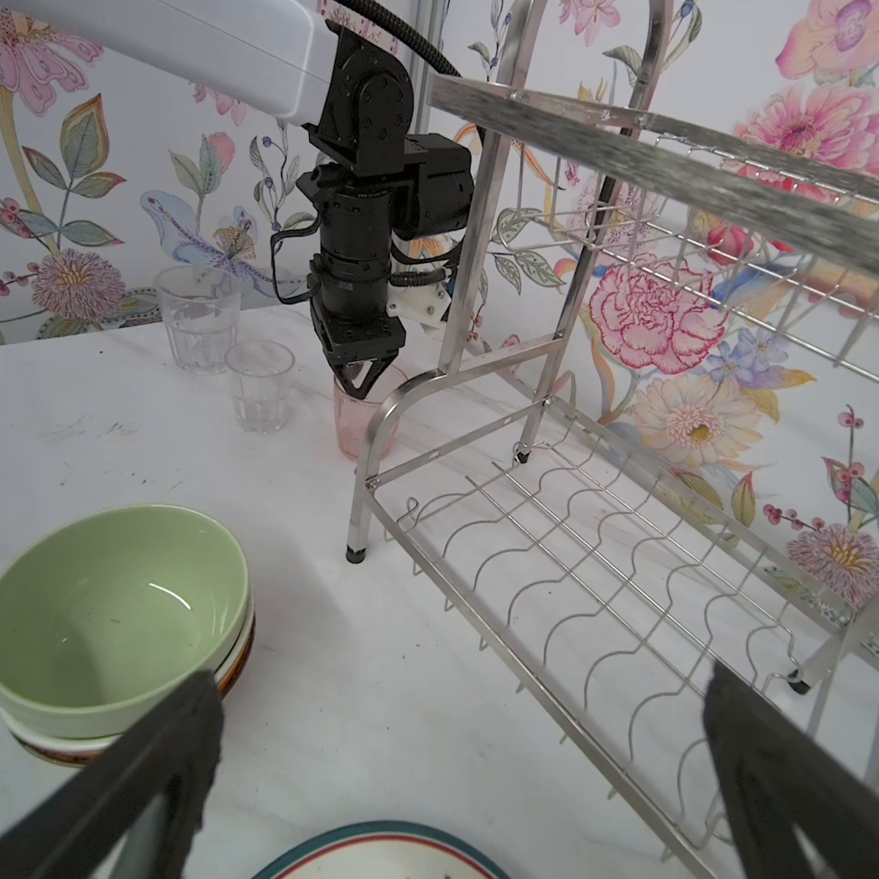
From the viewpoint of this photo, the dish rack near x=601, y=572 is 18.2 in away.
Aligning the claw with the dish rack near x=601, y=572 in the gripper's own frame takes 5.5 in right and 9.6 in down.
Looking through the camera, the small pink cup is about 19.9 in away.
